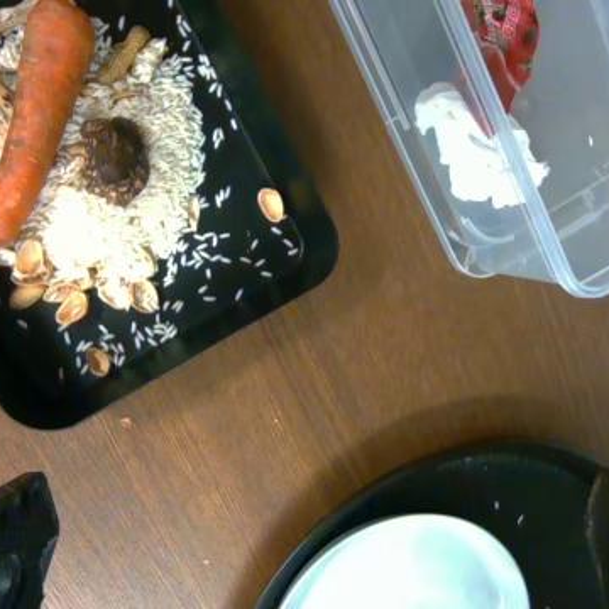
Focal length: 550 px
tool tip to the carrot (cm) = 26
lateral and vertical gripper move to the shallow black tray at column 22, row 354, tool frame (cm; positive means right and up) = [-16, -8]
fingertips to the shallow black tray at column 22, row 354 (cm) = 25
